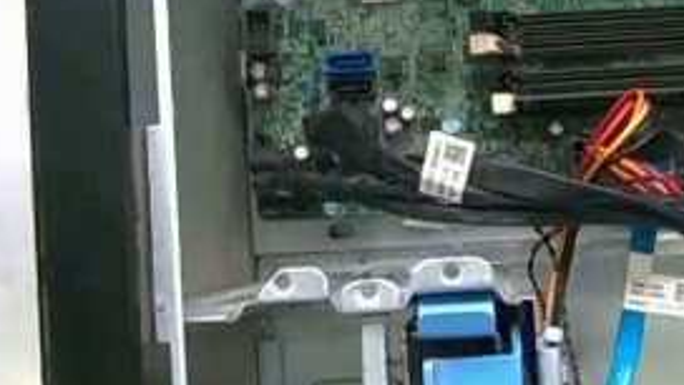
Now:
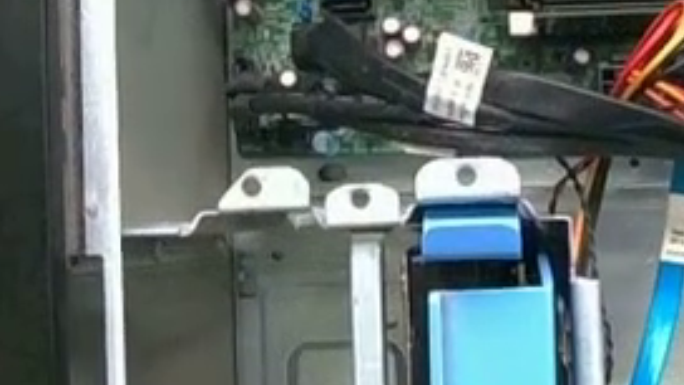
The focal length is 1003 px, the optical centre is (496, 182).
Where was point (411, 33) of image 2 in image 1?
[407, 112]
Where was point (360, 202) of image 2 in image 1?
[368, 294]
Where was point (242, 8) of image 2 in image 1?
[260, 91]
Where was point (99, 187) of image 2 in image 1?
[166, 289]
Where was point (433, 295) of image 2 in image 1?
[427, 363]
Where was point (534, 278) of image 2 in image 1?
[507, 346]
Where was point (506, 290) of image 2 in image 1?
[485, 358]
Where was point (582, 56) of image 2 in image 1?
[556, 129]
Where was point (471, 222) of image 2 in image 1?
[455, 309]
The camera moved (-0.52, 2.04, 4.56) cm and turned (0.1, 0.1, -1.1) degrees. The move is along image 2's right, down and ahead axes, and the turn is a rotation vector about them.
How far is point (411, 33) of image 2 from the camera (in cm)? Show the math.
Match in image 1: (407, 112)
Lens distortion: small
With the camera's turn undone = (407, 112) rotated by (-0.1, -0.1, 1.1) degrees = (407, 112)
Parallax in y = 112 - 33 = 79 px
Pixels from centre = 112 - 182 = -70 px
Depth = (focal length * move down - pixels from centre * move ahead) / parallax = (1003 * 2.04 - (-70) * 4.56) / 79 = (2046.12 - (-319.2)) / 79 = 2365.32 / 79 = 29.9 cm
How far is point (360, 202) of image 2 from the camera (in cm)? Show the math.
Match in image 1: (368, 294)
Lens distortion: small
With the camera's turn undone = (368, 294) rotated by (-0.1, -0.1, 1.1) degrees = (364, 293)
Parallax in y = 293 - 202 = 91 px
Pixels from centre = 293 - 182 = 111 px
Depth = (focal length * move down - pixels from centre * move ahead) / parallax = (1003 * 2.04 - 111 * 4.56) / 91 = (2046.12 - 506.16) / 91 = 1539.96 / 91 = 16.9 cm
